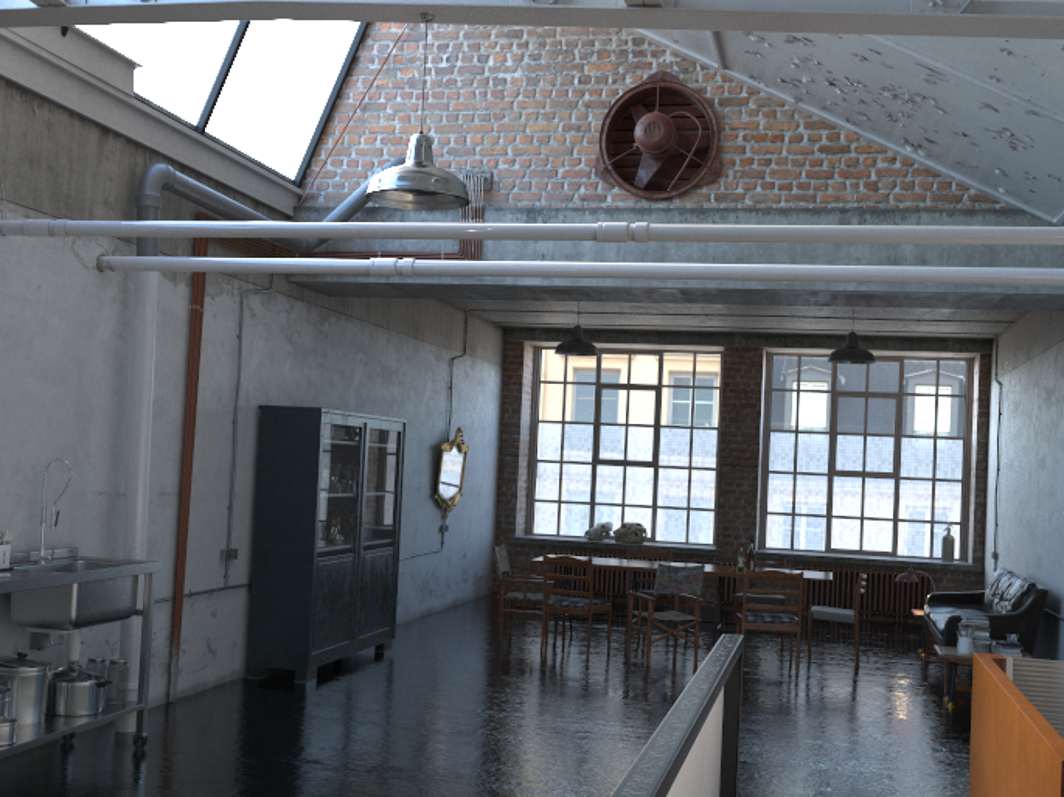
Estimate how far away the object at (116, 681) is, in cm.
863.8
